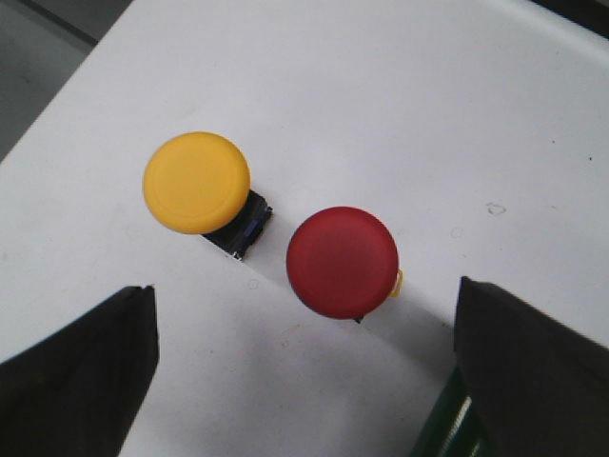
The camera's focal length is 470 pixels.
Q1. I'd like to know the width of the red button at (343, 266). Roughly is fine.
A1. Looks like 4 cm.

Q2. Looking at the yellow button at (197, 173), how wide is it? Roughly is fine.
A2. 4 cm wide.

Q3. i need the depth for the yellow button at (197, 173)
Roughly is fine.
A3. Somewhere near 17 cm.

